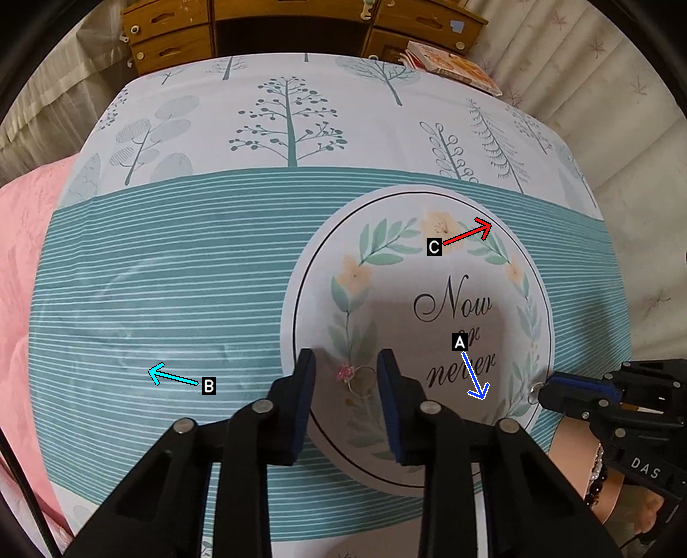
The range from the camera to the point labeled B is 11.2 cm.
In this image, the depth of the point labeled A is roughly 14.0 cm.
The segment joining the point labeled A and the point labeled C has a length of 12.4 cm.
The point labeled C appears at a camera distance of 17.5 cm.
